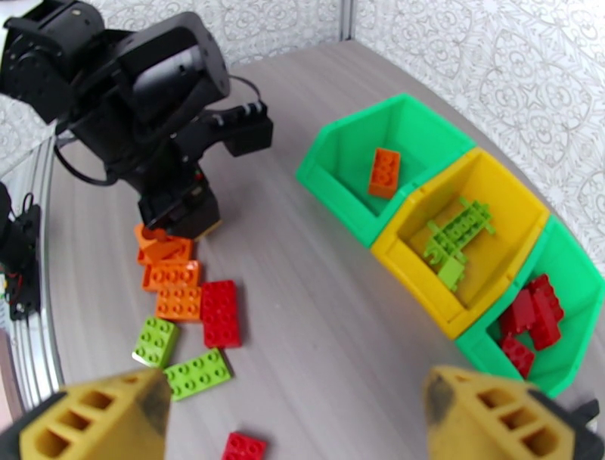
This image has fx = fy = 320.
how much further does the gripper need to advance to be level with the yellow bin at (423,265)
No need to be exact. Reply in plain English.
Still 0.17m.
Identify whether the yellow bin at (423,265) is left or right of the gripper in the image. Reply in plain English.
It's right for the yellow bin at (423,265).
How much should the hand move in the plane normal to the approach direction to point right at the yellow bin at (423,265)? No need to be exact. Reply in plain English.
Go 0.11m right and 0.07m down.
